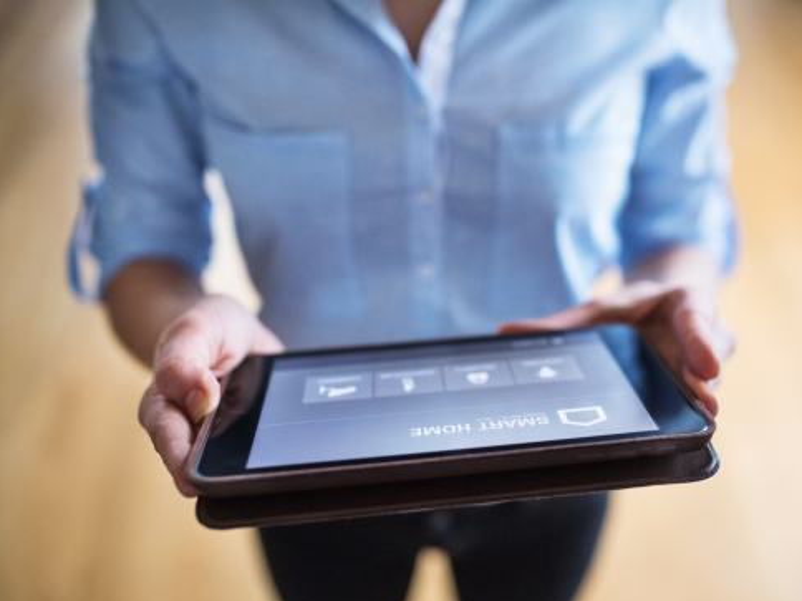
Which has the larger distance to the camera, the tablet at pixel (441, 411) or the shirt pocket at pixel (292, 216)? The shirt pocket
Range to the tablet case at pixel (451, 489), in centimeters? 30.6 cm
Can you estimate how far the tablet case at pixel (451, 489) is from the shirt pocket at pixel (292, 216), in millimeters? 188 mm
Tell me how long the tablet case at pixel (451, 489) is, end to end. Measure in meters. 0.199 m
